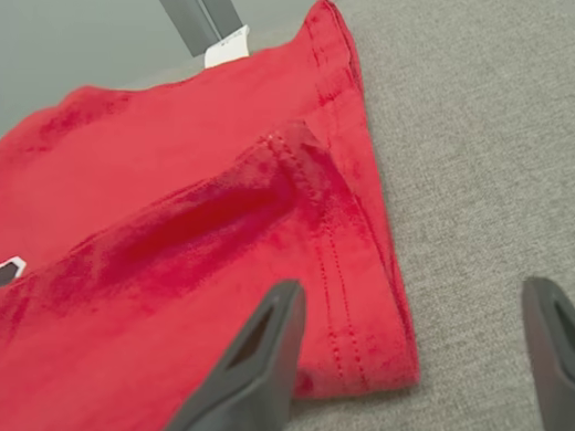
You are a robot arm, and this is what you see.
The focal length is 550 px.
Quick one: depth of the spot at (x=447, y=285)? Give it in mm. approximately 153 millimeters
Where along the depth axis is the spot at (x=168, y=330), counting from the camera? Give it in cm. approximately 17.6 centimeters
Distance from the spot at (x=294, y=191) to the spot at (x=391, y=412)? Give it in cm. approximately 7.8 centimeters
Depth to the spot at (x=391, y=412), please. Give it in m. approximately 0.134 meters
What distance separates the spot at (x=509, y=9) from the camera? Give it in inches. approximately 10.3 inches
